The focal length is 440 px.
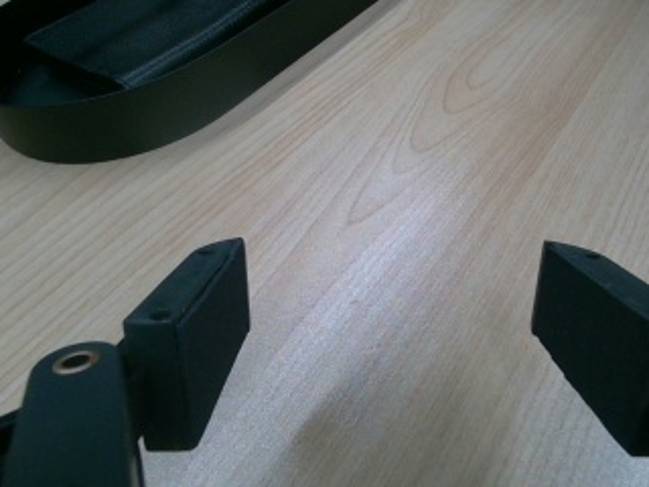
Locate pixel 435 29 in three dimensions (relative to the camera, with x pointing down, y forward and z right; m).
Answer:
(-0.119, 0.240, 0.061)

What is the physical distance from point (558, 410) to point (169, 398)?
0.321 ft

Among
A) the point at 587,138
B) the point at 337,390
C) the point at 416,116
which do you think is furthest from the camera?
the point at 416,116

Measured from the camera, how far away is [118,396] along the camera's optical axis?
0.059 metres

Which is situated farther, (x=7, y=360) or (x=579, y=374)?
(x=7, y=360)

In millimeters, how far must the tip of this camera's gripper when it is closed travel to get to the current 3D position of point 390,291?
31

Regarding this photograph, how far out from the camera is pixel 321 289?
14.7 cm

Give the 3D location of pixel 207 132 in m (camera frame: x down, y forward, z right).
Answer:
(-0.052, 0.209, -0.054)

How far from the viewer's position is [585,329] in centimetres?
7.8

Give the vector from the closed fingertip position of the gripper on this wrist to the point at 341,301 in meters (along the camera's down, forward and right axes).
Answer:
(0.011, 0.030, -0.010)

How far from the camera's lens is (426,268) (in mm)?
145

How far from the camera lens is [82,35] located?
23.9cm

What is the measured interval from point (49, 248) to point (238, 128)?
92 mm

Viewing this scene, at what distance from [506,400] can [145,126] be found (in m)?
0.178

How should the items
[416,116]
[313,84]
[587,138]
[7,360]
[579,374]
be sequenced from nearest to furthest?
[579,374] < [7,360] < [587,138] < [416,116] < [313,84]

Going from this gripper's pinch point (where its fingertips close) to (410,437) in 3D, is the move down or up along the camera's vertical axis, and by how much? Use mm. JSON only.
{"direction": "down", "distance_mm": 43}

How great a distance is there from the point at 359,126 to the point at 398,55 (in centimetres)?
6.1

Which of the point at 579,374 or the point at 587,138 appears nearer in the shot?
the point at 579,374

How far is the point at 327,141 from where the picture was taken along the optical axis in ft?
0.635

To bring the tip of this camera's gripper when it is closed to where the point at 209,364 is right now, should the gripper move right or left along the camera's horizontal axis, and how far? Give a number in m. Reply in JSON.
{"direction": "left", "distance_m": 0.037}

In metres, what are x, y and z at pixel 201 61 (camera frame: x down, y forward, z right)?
(-0.079, 0.194, -0.053)

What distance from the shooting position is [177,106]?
0.199m

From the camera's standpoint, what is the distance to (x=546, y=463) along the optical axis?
10.6 centimetres

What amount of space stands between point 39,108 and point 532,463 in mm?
215

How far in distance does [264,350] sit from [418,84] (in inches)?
5.77

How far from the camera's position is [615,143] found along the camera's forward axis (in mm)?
168

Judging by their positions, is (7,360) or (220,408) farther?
(7,360)
